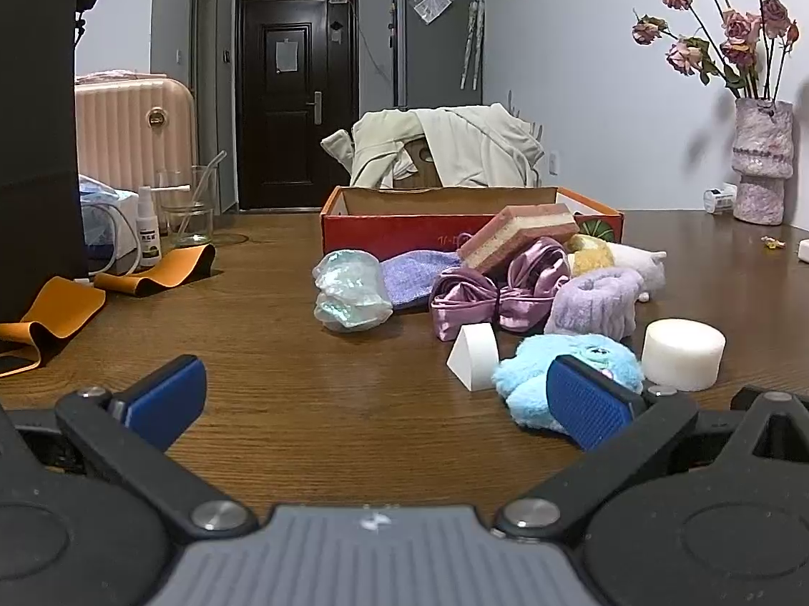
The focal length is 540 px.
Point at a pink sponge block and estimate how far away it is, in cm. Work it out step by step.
Location: (516, 226)
Opposite edges: (504, 208), (522, 249)
Apparent size = √((522 − 504)² + (249 − 208)²) = 45 px
True size ≈ 3.6 cm
Depth = focal length × true size / apparent size = 540 × 3.6 / 45 = 43.2 cm
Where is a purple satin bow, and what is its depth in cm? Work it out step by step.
Location: (536, 271)
Opposite edges: (505, 329), (557, 242)
Apparent size = √((557 − 505)² + (329 − 242)²) = 101 px
True size ≈ 8.1 cm
Depth = focal length × true size / apparent size = 540 × 8.1 / 101 = 43.3 cm
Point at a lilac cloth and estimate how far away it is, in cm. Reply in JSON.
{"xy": [409, 275], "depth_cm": 48.2}
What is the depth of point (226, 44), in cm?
458.2
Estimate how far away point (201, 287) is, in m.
0.53
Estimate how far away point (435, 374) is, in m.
0.36
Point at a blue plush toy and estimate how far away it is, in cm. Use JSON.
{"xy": [521, 378], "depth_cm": 29.5}
